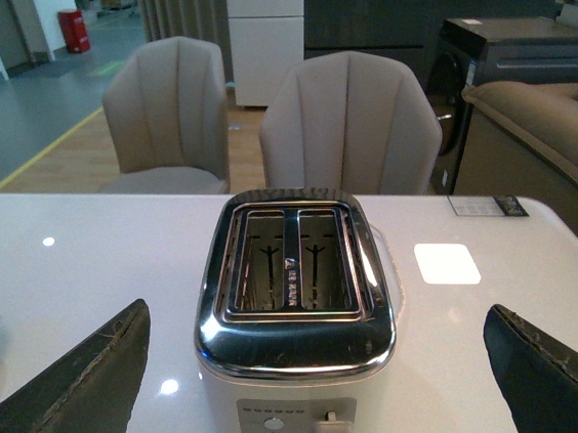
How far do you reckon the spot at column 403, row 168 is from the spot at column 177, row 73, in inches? 34.1 in
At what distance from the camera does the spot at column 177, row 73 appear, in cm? 146.0 cm
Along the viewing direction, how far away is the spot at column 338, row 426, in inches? 11.3 in
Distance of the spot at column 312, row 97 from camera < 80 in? yes
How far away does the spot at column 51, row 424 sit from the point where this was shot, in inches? 2.5 in
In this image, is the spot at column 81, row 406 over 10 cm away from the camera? no
